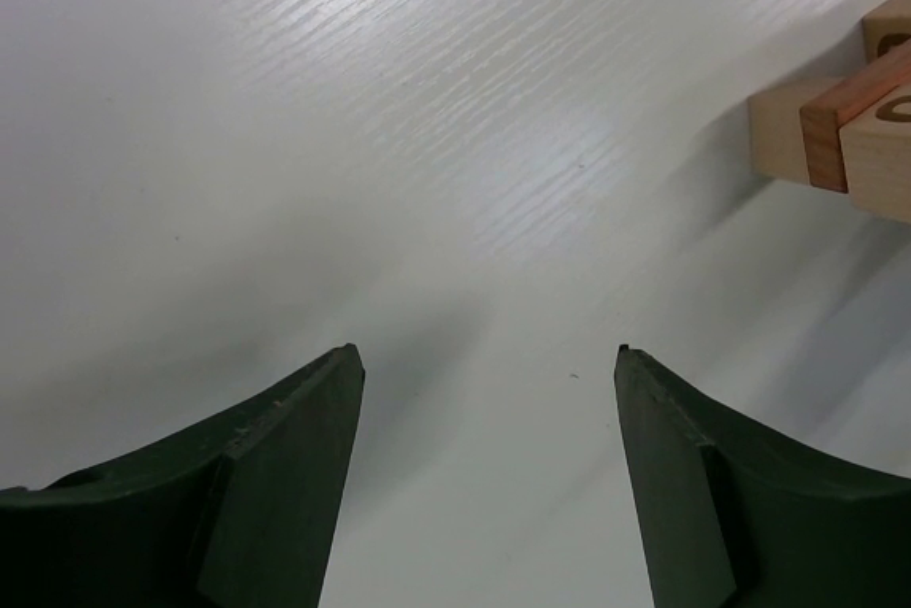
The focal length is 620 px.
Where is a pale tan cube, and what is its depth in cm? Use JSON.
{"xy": [773, 110], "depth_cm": 21.4}
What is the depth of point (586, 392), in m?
0.238
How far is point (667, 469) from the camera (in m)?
0.101
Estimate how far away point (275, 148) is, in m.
0.163
